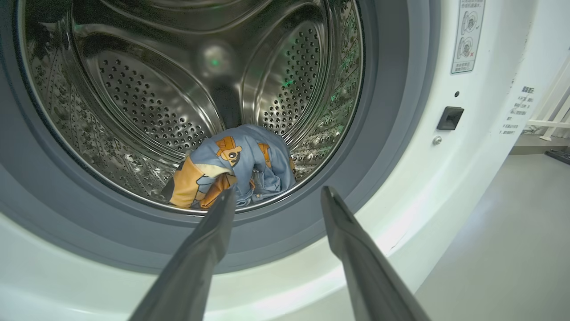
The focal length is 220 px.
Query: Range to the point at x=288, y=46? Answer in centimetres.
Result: approximately 41.2 centimetres
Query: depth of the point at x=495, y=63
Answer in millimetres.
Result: approximately 167 millimetres
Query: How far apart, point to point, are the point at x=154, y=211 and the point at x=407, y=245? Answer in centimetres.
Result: approximately 28.8 centimetres
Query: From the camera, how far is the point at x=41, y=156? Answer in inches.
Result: approximately 6.0 inches
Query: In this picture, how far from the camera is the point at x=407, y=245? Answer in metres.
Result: approximately 0.255 metres
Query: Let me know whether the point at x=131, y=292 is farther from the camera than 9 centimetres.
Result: yes
